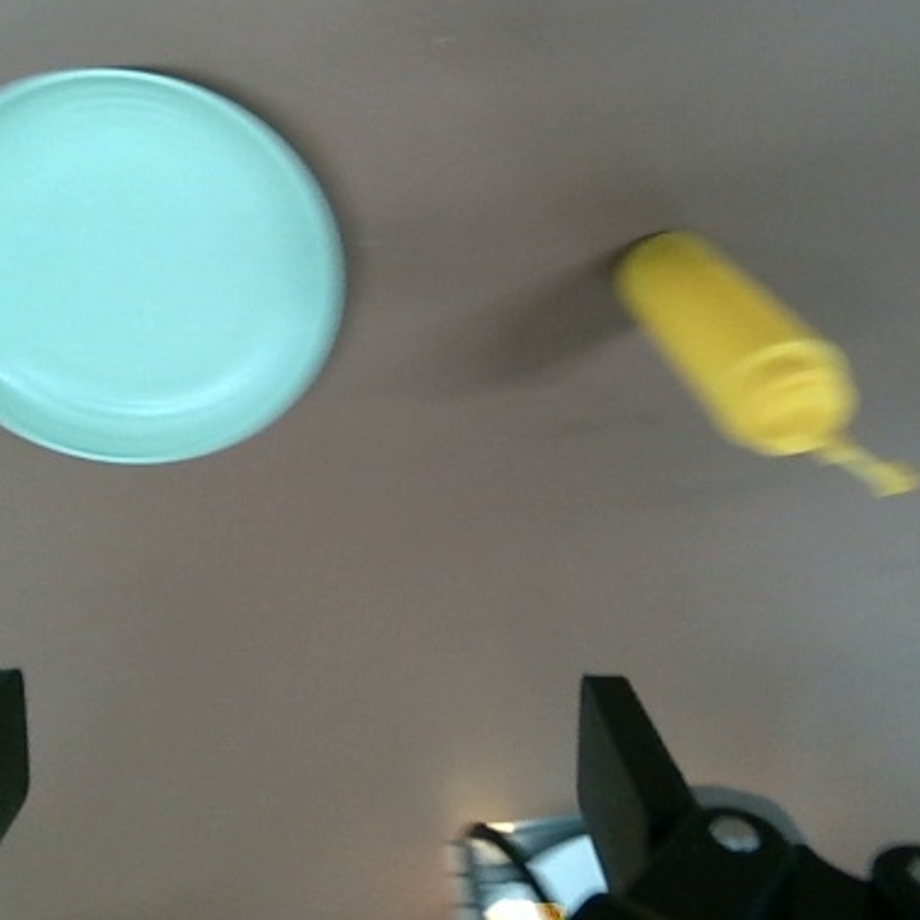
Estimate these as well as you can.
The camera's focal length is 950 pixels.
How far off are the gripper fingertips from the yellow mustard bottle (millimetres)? 274 millimetres
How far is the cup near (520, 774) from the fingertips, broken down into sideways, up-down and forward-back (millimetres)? no cup visible
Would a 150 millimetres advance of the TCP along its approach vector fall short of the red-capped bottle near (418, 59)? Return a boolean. no red-capped bottle in view
